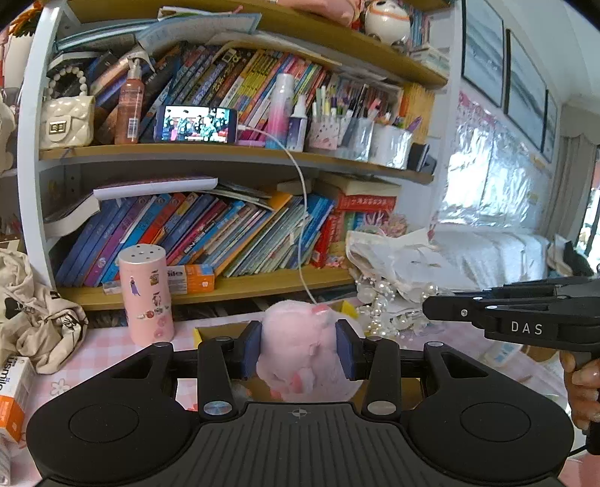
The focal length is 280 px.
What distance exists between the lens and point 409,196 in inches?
31.11

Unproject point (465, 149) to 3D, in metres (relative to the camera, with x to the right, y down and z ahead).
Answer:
(0.847, -0.565, 1.185)

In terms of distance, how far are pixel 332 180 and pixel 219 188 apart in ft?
1.03

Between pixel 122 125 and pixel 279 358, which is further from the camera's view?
pixel 122 125

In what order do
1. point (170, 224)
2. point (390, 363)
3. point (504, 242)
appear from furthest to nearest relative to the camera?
point (504, 242) → point (170, 224) → point (390, 363)

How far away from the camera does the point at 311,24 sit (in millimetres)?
412

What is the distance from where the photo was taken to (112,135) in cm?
38.1

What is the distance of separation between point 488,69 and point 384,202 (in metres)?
1.20

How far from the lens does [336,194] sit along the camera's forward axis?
0.71 m

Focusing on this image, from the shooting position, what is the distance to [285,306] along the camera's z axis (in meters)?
0.14

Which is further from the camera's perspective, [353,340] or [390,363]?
[353,340]

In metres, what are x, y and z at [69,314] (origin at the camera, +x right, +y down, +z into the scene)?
(-0.400, 0.097, 0.354)

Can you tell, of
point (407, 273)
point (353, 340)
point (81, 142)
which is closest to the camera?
point (353, 340)

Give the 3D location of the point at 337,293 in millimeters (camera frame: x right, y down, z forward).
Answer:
(96, 92, 725)

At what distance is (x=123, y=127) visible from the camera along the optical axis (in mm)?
359

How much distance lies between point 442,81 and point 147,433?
87.7cm

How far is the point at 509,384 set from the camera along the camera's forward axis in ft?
0.19

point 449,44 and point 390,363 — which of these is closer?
point 390,363

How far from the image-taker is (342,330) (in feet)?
0.40

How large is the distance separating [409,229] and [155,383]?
0.82 m

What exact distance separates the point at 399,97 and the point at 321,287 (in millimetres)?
561

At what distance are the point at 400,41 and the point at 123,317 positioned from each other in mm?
862

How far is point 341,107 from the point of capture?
20.09 inches
